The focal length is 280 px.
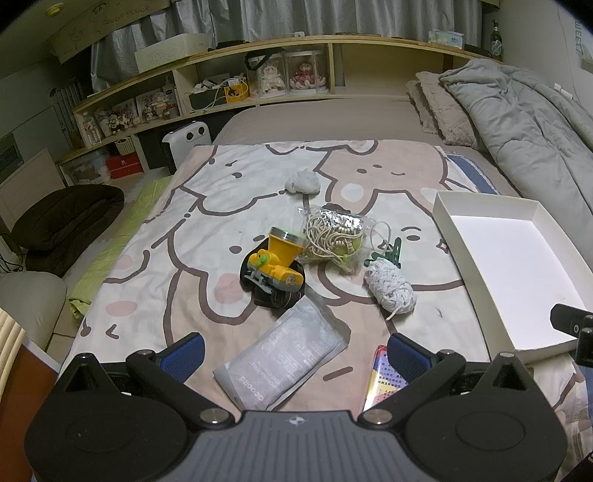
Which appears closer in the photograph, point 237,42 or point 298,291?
point 298,291

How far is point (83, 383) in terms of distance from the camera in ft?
0.227

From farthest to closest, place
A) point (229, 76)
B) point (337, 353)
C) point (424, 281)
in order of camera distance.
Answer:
1. point (229, 76)
2. point (424, 281)
3. point (337, 353)

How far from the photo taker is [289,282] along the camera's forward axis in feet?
1.109

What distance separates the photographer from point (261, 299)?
354 mm

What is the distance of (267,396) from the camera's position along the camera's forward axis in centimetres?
25.3

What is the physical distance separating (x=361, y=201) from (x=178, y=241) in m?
0.343

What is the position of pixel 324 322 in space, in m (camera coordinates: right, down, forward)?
(0.032, 0.059, 0.312)

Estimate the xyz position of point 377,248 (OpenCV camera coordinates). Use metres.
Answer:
(0.128, -0.036, 0.421)

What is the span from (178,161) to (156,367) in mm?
1190

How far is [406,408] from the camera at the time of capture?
0.063m

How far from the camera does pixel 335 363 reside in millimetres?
289

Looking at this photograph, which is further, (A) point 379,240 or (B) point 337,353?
(A) point 379,240

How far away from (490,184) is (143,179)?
1.485 m

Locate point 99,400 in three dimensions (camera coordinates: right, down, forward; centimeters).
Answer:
(-5.3, 3.5, 5.5)

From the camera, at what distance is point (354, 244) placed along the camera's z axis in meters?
0.366

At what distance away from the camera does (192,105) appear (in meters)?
1.106

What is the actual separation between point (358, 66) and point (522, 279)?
4.281 ft

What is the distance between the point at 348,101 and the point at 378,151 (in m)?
0.537

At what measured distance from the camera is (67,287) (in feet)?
2.393

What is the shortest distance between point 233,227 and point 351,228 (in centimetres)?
21.2

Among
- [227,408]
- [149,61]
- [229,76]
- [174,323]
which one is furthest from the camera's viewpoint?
[229,76]

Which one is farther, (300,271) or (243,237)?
(243,237)
